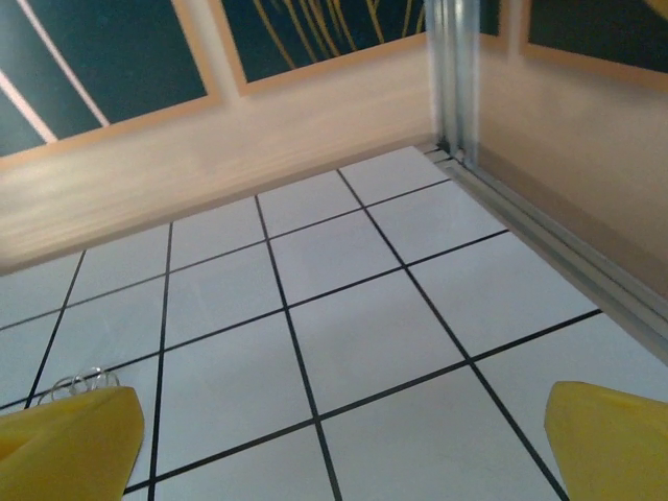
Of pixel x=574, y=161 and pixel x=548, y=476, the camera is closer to pixel x=548, y=476.
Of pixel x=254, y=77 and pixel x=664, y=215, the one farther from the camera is pixel x=254, y=77.
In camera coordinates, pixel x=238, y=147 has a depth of 0.471 metres.
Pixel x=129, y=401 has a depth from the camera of 0.089 metres.
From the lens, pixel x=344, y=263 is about 0.350 metres away.
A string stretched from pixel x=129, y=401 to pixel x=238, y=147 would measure 0.417 metres.
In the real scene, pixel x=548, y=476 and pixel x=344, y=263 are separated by 0.205 metres, point to point.
